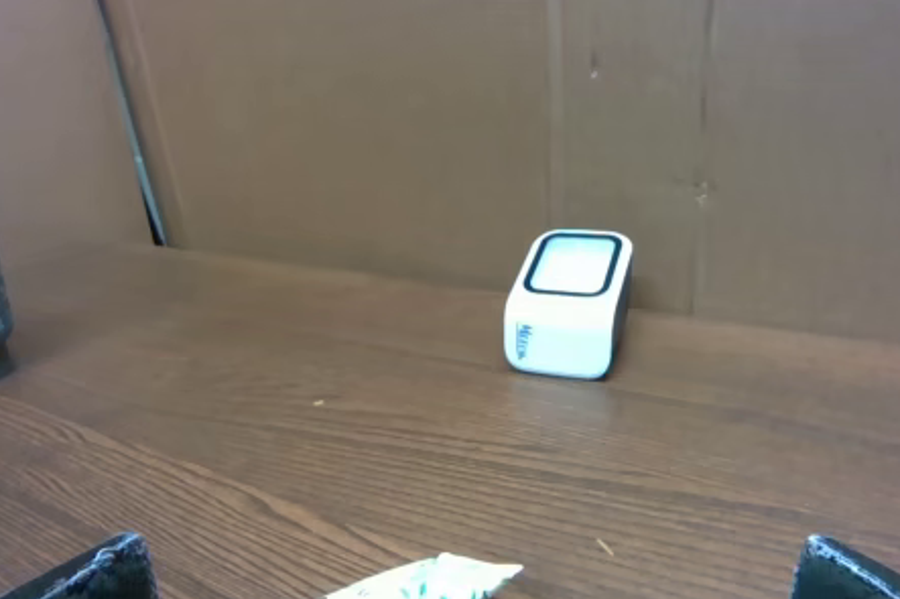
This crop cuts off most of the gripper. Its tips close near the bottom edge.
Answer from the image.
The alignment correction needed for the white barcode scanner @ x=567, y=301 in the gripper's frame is 0.075 m to the right and 0.126 m down.
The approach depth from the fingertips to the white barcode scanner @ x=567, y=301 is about 0.416 m.
